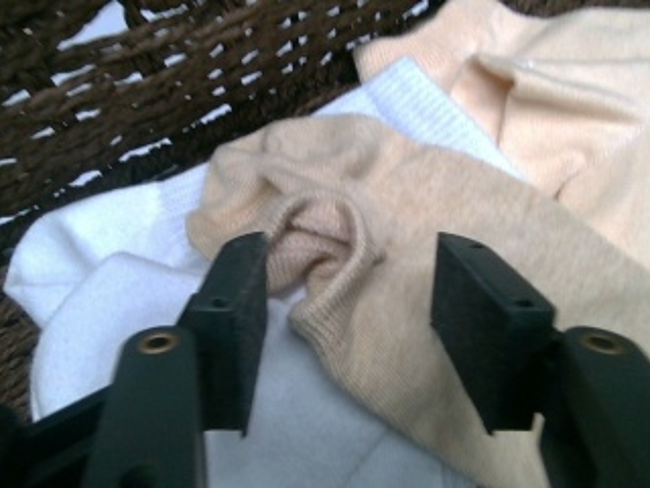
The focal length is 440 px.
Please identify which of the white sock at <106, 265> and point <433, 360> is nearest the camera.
The closer one is point <433, 360>.
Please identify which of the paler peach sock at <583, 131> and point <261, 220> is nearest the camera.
The closer one is point <261, 220>.
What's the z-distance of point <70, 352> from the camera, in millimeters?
100 millimeters from the camera.
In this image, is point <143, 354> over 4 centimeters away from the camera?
Yep
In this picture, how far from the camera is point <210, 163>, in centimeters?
About 14.0 centimeters from the camera.
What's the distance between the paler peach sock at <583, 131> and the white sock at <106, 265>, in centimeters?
Roughly 14.8 centimeters in a straight line.
